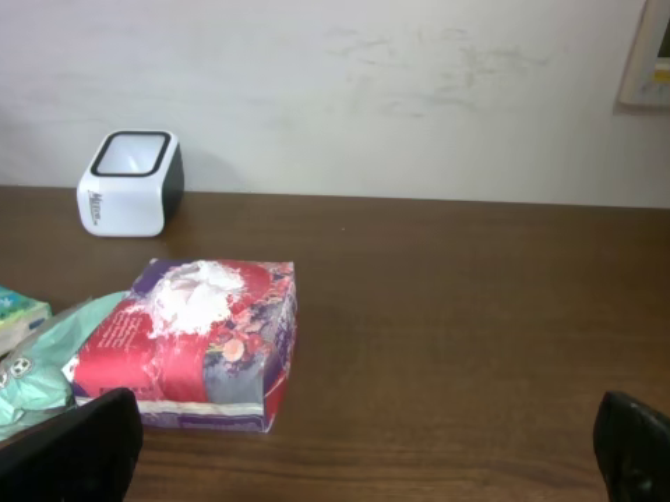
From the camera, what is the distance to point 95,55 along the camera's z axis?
0.563 meters

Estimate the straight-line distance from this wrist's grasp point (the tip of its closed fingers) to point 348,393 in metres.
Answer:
0.236

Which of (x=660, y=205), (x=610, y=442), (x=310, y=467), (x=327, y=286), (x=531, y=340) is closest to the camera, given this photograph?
(x=610, y=442)

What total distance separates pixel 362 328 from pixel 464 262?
157 mm

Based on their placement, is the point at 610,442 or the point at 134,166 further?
the point at 134,166

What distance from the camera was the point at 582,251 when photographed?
1.644 ft

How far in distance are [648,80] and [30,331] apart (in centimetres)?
68.5

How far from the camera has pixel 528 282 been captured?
1.462ft

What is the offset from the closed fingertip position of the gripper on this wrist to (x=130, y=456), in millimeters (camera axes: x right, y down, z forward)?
(-48, 8, 1)

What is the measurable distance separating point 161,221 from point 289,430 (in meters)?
0.310

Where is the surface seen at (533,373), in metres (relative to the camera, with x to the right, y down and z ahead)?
(0.153, 0.094, 0.337)

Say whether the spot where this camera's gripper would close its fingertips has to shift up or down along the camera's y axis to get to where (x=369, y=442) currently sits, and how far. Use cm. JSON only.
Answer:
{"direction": "down", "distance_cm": 8.7}

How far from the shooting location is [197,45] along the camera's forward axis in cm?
54.9

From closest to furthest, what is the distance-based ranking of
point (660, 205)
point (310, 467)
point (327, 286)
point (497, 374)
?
point (310, 467)
point (497, 374)
point (327, 286)
point (660, 205)

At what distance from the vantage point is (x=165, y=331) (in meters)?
0.289

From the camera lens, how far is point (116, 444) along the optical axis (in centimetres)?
9.0

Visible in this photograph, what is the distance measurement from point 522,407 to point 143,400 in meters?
0.250

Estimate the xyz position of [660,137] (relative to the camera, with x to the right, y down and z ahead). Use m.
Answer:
(0.423, -0.148, 0.556)

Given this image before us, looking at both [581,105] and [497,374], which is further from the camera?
[581,105]

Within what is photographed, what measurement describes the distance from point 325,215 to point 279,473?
1.167 feet

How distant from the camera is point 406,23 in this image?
51.8cm

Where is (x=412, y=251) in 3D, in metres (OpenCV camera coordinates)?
(0.087, 0.001, 0.498)

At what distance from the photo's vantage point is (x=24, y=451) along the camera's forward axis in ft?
0.231

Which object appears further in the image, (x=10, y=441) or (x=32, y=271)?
(x=32, y=271)

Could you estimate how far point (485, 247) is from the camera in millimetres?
509

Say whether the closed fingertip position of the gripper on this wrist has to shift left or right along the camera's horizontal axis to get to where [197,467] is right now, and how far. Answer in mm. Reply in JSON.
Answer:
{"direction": "left", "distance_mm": 87}

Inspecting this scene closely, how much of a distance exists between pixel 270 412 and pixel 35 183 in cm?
55.8
